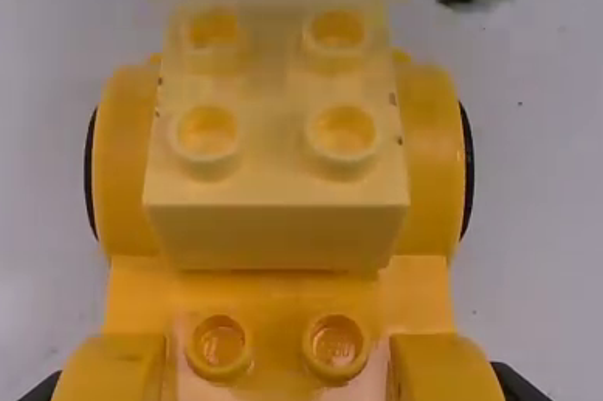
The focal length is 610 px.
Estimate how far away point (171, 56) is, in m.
0.080
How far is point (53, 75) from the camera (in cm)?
13.2
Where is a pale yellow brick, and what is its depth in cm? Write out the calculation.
Position in the image: (276, 225)
Edge pixels: (152, 132), (401, 136)
Span in the image = sqrt((401 - 152)^2 + (136 - 132)^2) = 249 px
Physical span ≈ 3.1 cm
Distance = focal length * physical span / span in the image = 610 * 3.1 / 249 = 7.6 cm
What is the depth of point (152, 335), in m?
0.084
